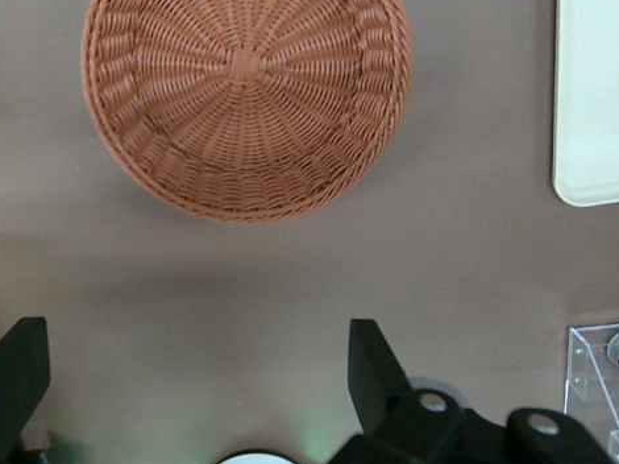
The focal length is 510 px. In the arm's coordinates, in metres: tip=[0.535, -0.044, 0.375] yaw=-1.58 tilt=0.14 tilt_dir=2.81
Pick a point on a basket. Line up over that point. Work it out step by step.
Basket: at (246, 57)
Spot straight below the gripper: (241, 109)
Error right in the picture ≈ 0.006 m
Error up in the picture ≈ 0.051 m
Picture right, in the arm's axes = (cos(yaw), sin(yaw)) = (cos(-1.58), sin(-1.58)) = (-0.009, -1.000)
Picture up, in the arm's axes = (-sin(yaw), cos(yaw)) = (1.000, -0.009)
Move = error right × picture right + error up × picture up = 0.006 × (-0.009, -1.000) + 0.051 × (1.000, -0.009) = (0.051, -0.006) m
New position = tip + move = (0.535, -0.044) + (0.051, -0.006) = (0.586, -0.050) m
Distance to move = √(0.051² + (-0.006)²) = 0.051 m
Lined up already (within 0.02 m)? 0.051 ≥ 0.02, so no
